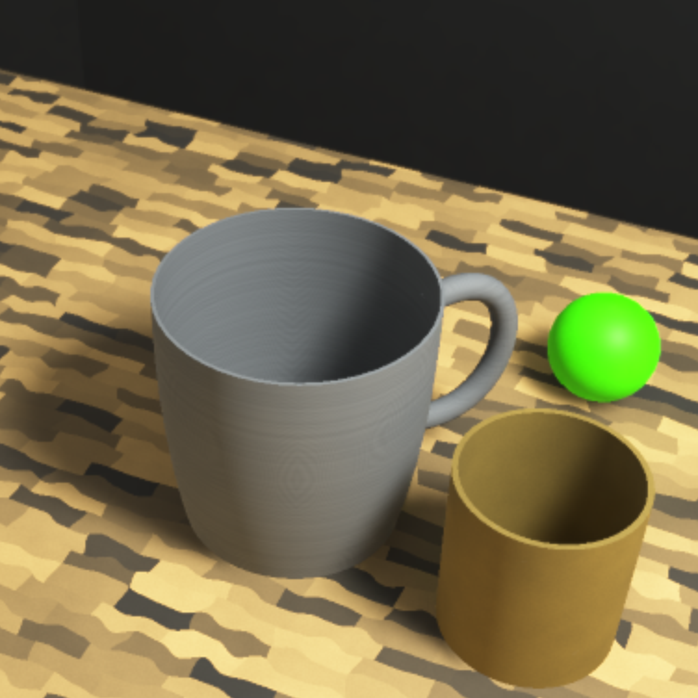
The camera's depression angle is 39 degrees.
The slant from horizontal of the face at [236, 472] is 86 degrees.
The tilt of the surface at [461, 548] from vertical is 1 degree.
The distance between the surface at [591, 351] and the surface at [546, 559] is 15 centimeters.
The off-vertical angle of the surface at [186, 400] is 1 degree.
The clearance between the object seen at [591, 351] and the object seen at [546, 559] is 8 centimeters.
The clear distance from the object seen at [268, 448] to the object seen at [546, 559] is 2 centimeters.
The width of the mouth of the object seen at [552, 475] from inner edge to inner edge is 6 centimeters.
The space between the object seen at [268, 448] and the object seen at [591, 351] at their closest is 4 centimeters.
